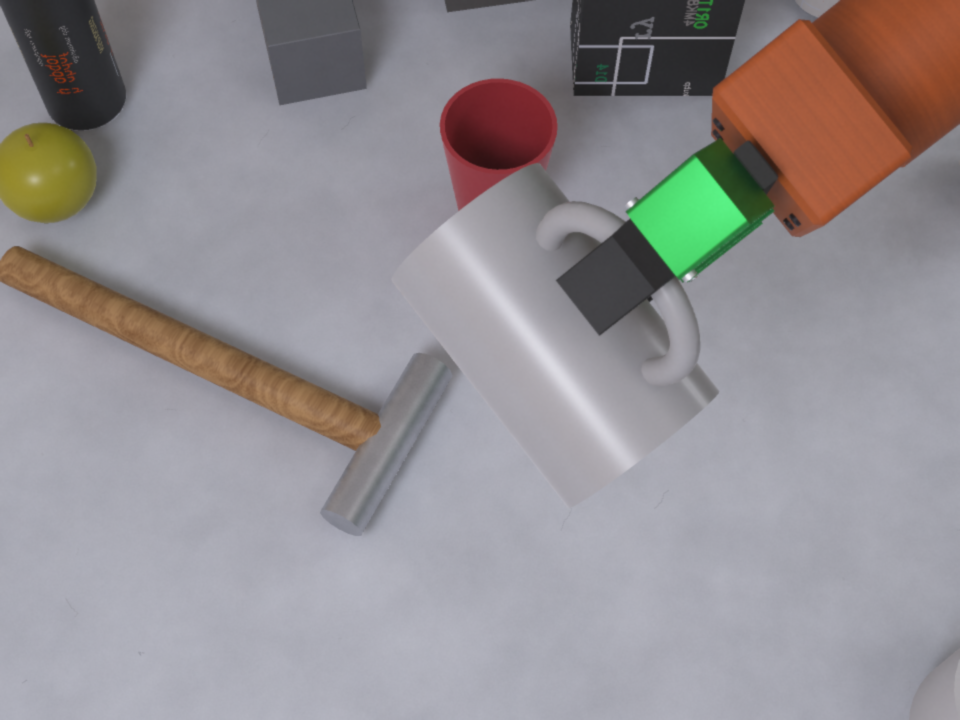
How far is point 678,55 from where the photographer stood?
0.874m

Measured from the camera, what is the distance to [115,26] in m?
0.936

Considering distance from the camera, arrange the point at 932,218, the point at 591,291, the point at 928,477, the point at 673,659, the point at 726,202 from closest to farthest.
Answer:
1. the point at 726,202
2. the point at 591,291
3. the point at 673,659
4. the point at 928,477
5. the point at 932,218

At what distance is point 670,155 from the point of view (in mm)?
890

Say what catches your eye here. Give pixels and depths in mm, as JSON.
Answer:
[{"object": "cup", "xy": [494, 134], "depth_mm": 844}, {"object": "mug", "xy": [544, 340], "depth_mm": 452}]

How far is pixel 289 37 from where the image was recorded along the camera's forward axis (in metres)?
0.855

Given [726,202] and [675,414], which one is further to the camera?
[675,414]

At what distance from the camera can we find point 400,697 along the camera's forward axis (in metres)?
0.727

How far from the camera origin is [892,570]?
0.761 m

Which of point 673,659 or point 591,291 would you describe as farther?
point 673,659

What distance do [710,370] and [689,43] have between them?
21.3 cm

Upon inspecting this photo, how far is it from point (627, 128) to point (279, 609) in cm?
38.9

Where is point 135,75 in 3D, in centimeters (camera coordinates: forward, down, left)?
(91.6, -19.2, 23.3)

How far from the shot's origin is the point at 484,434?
797 mm

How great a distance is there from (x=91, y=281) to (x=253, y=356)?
113 mm

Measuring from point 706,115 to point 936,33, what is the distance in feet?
1.598

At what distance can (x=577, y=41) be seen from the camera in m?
0.877

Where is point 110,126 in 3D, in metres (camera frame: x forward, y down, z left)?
(0.897, -0.154, 0.244)
